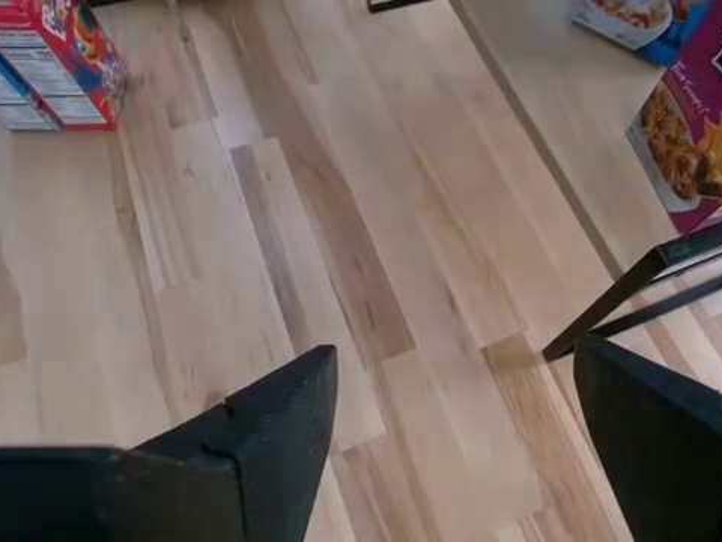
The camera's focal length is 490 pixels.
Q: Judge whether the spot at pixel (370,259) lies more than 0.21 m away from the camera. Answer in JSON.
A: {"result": true}
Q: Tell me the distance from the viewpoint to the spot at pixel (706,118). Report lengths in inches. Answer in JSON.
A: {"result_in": 8.0}
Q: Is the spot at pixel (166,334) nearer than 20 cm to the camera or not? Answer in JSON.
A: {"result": false}
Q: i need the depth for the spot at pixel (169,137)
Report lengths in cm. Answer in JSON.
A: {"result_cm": 46.1}
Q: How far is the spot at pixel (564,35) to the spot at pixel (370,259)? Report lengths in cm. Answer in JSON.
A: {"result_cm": 21.5}
